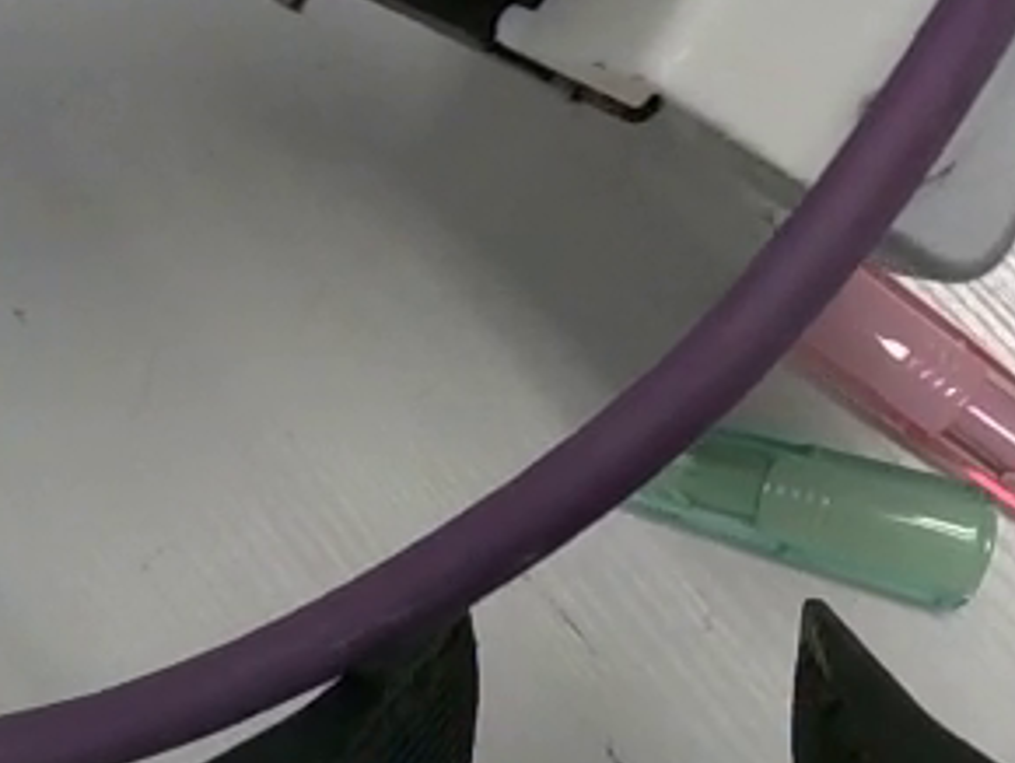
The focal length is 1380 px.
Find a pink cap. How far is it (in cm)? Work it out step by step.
Location: (887, 355)
Endpoints: (931, 460), (998, 362)
Size in pixels = √((998 - 931)² + (460 - 362)²) = 119 px
Physical size ≈ 2.5 cm
Distance from the camera = focal length · physical size / size in pixels = 1380 · 2.5 / 119 = 29.0 cm
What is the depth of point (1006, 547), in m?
0.295
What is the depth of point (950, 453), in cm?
28.9
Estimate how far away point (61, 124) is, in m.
0.322
